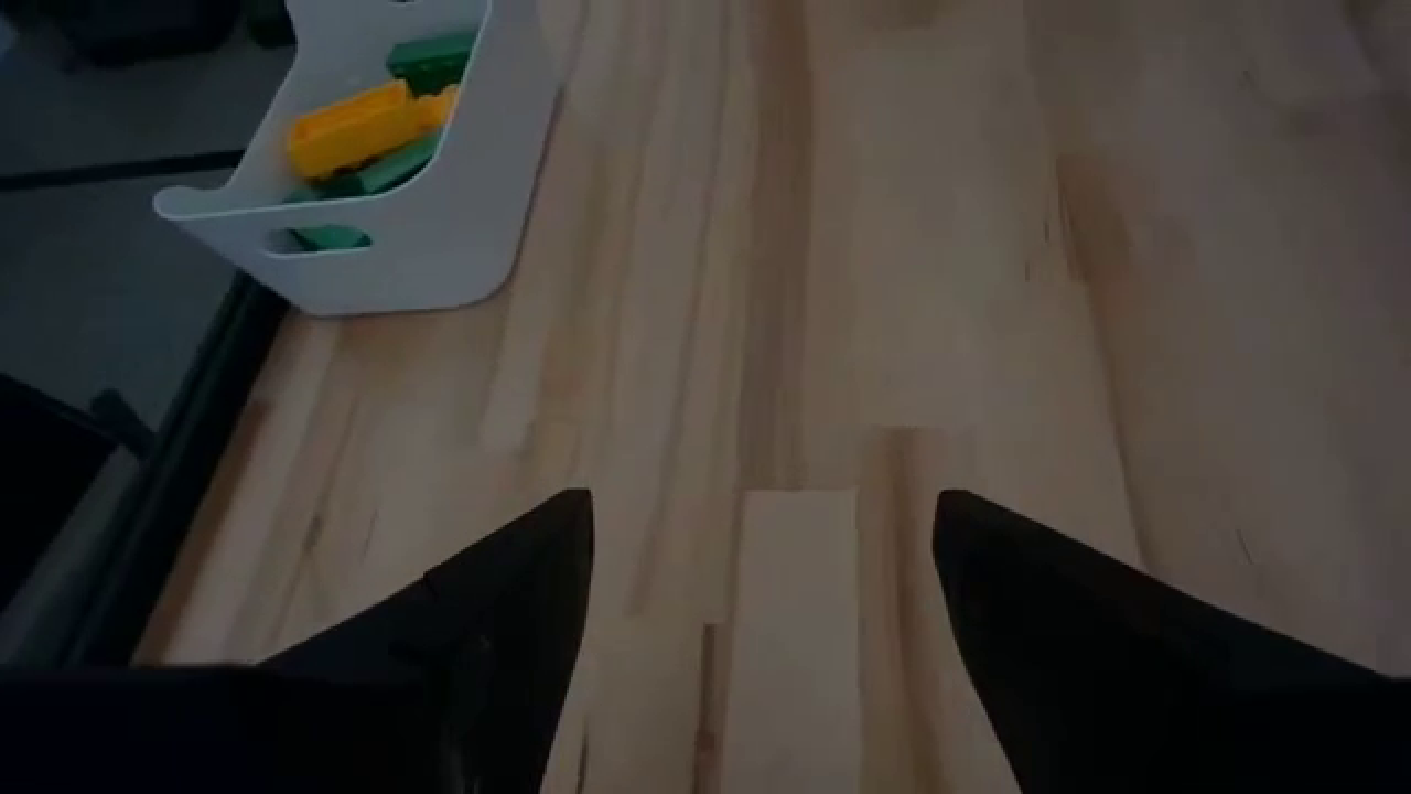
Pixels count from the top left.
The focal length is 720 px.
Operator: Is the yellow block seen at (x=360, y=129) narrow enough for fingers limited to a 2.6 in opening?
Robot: yes
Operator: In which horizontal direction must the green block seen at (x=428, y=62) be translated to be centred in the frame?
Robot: right
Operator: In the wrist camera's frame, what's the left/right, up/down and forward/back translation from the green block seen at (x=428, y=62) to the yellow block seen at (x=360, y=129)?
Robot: 0.7 in to the left / 2.2 in down / 1.8 in back
